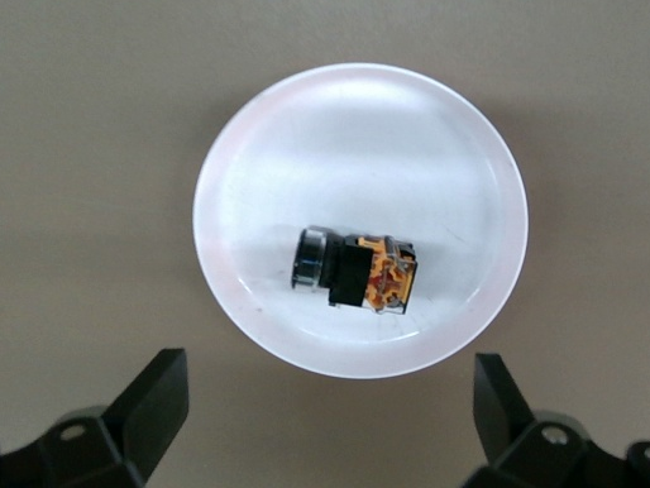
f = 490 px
can you tell me if the plate located at x=340, y=134 is down or up from the switch in the picture?
A) up
B) down
=> A) up
Based on the image, is the plate located at x=340, y=134 more than 7.6 cm across?
A) Yes
B) No
=> A) Yes
